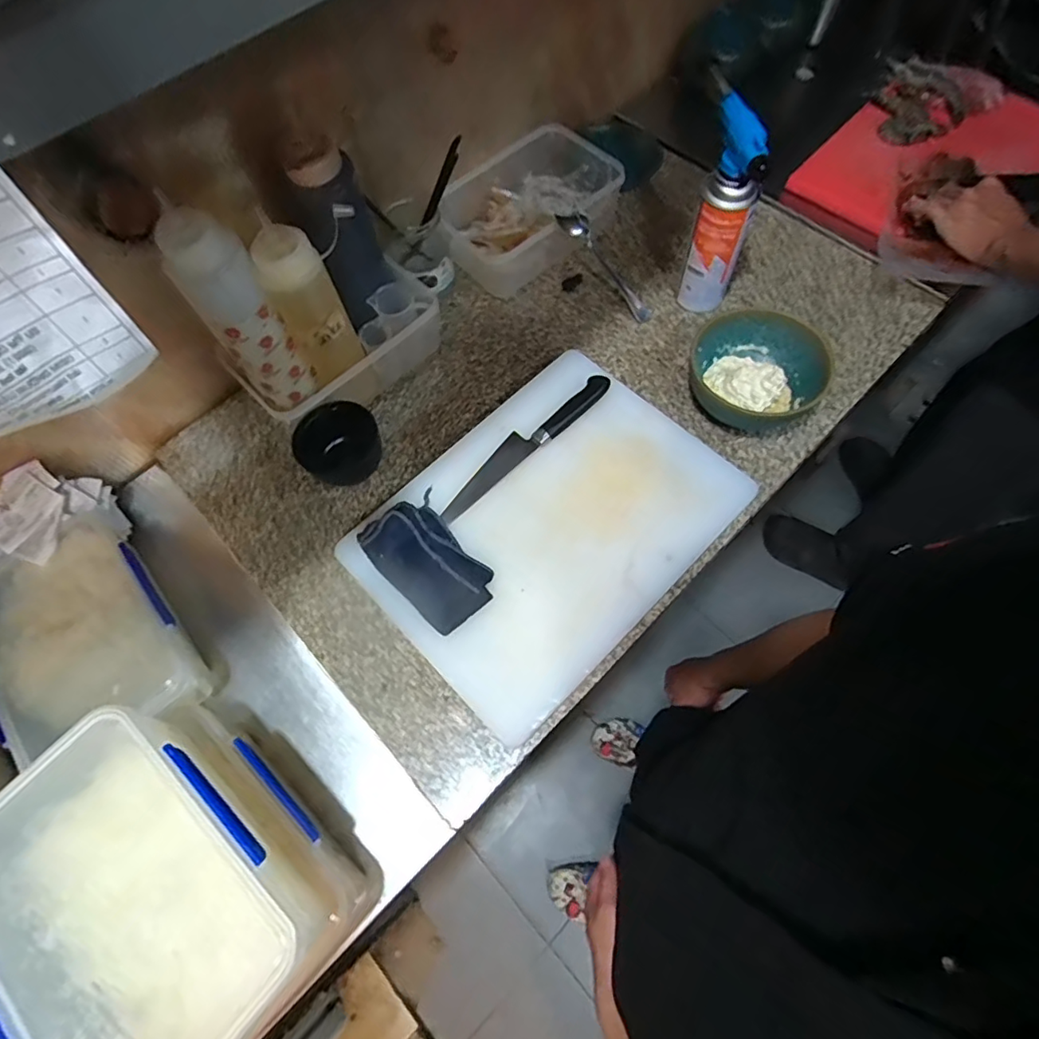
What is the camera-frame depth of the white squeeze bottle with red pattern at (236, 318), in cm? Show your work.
Edges: (161, 200), (307, 398)
Real span parallel to the image plane ≈ 26.7 cm
Apparent span = sqrt((307 - 161)^2 + (398 - 200)^2) = 246 px
Focal length ≈ 550 px
Distance from the camera = focal length * real span / apparent span = 550 * 26.7 / 246 = 59.7 cm
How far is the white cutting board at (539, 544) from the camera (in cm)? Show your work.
Edges: (419, 653), (661, 411)
Real span parallel to the image plane ≈ 39.1 cm
Apparent span = sqrt((661 - 419)^2 + (653 - 411)^2) = 342 px
Distance from the camera = focal length * real span / apparent span = 550 * 39.1 / 342 = 62.9 cm
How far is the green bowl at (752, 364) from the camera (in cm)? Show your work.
Edges: (689, 369), (832, 370)
Real span parallel to the image plane ≈ 17.5 cm
Apparent span = sqrt((832 - 689)^2 + (370 - 369)^2) = 143 px
Distance from the camera = focal length * real span / apparent span = 550 * 17.5 / 143 = 67.3 cm
